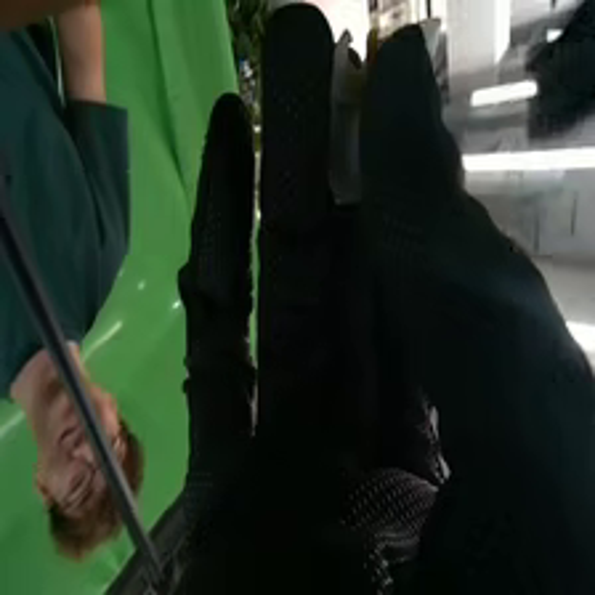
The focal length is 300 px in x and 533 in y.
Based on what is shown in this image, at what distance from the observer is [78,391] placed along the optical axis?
0.944ft

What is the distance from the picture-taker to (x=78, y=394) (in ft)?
0.944

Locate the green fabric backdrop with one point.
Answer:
[173, 81]

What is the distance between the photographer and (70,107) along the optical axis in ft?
2.012

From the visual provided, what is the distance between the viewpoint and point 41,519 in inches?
38.11

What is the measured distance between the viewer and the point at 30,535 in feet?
3.126

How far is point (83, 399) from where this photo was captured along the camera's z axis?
11.46 inches
